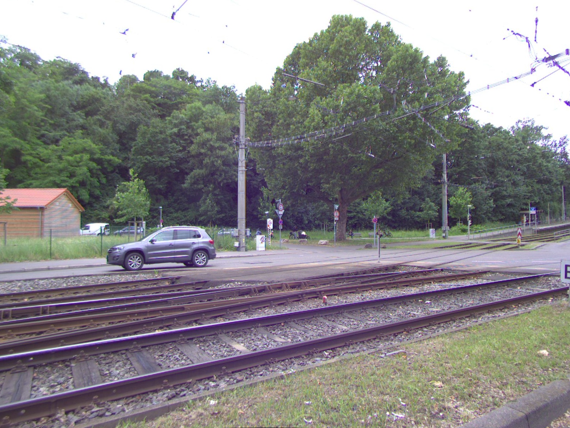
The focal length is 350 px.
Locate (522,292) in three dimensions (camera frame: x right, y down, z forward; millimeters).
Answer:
(5489, 1753, 8383)

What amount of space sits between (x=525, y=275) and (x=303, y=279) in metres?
7.28

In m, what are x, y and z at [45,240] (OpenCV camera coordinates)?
(-15.06, 1.62, 21.37)

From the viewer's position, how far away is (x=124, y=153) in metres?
56.3

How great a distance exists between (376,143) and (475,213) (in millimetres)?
38031

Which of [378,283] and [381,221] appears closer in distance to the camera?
[378,283]

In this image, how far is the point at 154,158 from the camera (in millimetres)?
49194

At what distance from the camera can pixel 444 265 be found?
14.3 metres

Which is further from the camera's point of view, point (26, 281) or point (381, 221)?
point (381, 221)

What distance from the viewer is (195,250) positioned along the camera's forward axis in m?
14.4

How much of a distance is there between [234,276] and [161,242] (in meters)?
4.76

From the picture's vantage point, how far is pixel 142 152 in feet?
182

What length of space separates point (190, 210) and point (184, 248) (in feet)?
131

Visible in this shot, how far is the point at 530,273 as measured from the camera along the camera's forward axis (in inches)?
472

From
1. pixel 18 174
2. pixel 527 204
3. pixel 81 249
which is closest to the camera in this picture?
pixel 81 249

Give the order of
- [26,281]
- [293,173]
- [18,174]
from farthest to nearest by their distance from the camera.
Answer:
[18,174] > [293,173] > [26,281]

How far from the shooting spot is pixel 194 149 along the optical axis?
50500 mm

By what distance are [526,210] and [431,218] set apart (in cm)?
1579

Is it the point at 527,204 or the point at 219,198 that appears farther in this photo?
the point at 527,204

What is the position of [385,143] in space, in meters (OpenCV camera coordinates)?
(9.49, -6.40, 33.86)

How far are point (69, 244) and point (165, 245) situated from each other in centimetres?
1039

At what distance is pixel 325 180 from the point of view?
35473 mm

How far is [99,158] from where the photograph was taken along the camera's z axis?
5050cm
